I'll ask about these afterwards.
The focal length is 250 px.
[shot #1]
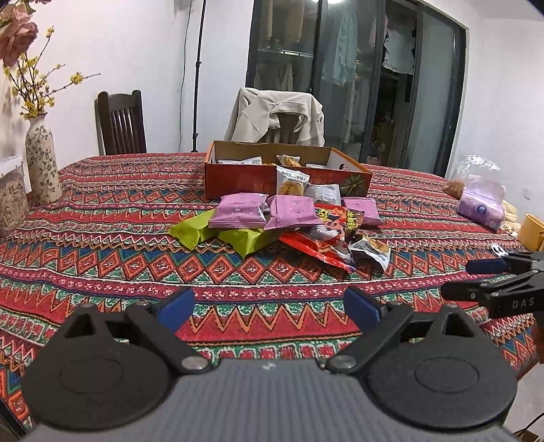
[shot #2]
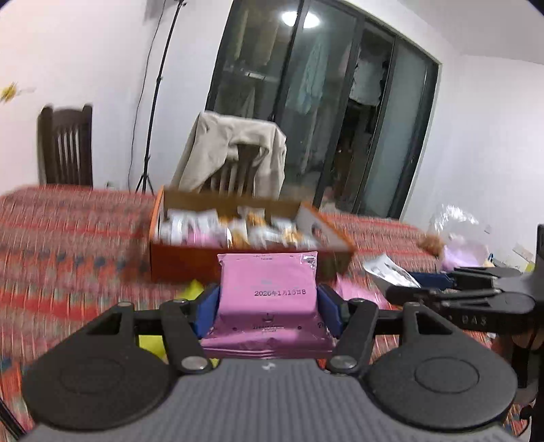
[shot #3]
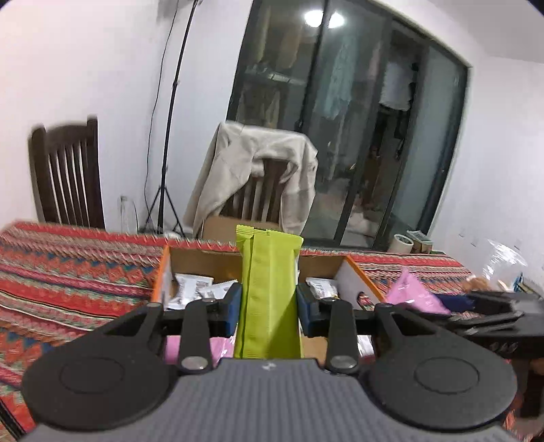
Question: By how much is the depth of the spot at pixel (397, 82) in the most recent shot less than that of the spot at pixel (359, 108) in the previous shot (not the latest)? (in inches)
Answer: 20.5in.

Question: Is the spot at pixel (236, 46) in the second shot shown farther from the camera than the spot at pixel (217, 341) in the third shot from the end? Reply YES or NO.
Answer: YES.

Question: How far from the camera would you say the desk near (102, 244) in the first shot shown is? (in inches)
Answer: Approx. 11.6in.

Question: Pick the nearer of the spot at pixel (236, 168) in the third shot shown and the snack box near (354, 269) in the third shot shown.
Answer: The snack box near (354, 269) in the third shot shown.

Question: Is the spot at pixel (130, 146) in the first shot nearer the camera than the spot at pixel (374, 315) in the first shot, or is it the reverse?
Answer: The spot at pixel (374, 315) in the first shot.

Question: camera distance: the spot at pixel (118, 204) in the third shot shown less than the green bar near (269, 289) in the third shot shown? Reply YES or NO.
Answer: NO.

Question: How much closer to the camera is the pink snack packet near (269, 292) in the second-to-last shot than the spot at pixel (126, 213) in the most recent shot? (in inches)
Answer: 47.7in.

